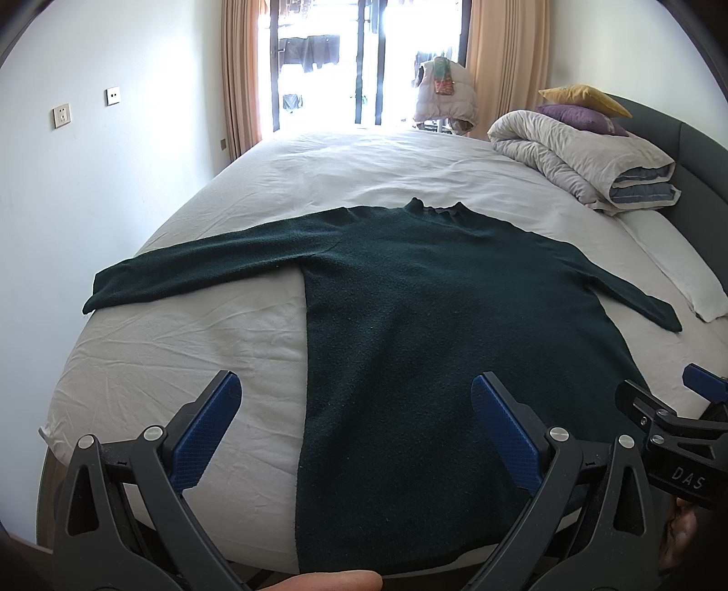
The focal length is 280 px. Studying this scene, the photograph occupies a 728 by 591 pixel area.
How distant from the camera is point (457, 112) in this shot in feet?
6.337

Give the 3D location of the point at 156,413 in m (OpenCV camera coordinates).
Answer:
(-0.222, 0.131, 0.226)

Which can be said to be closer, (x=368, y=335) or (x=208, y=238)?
(x=368, y=335)

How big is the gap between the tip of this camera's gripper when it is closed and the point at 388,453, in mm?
147

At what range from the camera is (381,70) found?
81.95 inches

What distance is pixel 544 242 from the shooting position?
0.511 meters

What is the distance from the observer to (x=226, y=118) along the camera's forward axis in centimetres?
196.3

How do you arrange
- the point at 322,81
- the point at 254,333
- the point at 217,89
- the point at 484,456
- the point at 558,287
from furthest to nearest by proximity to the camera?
the point at 322,81 → the point at 217,89 → the point at 558,287 → the point at 254,333 → the point at 484,456

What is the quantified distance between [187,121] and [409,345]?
2.123m

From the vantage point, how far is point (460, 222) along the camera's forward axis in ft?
1.794

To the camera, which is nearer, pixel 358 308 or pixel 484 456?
pixel 484 456

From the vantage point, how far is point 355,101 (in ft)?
7.665

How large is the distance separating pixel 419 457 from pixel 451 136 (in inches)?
69.02

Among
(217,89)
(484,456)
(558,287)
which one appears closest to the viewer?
(484,456)

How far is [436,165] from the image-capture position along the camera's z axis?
88.2 centimetres

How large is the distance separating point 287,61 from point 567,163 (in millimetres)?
2659

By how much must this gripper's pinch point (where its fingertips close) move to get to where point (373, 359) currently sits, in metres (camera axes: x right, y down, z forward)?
(0.017, 0.036, 0.166)

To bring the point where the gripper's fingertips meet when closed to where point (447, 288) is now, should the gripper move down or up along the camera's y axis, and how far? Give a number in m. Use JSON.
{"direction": "up", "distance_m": 0.043}

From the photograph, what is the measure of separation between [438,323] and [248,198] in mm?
505

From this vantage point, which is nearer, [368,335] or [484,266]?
[368,335]

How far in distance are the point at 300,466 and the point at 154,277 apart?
14.96 inches

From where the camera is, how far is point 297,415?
0.251m

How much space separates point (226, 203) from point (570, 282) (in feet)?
2.423

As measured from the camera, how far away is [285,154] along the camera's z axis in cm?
89.0

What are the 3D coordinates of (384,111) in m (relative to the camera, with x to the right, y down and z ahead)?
(0.264, -1.867, 2.391)

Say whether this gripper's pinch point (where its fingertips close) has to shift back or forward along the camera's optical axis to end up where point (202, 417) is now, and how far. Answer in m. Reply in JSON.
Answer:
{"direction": "back", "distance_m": 0.055}

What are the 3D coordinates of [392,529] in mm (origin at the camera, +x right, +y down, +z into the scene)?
(29, 198, 170)
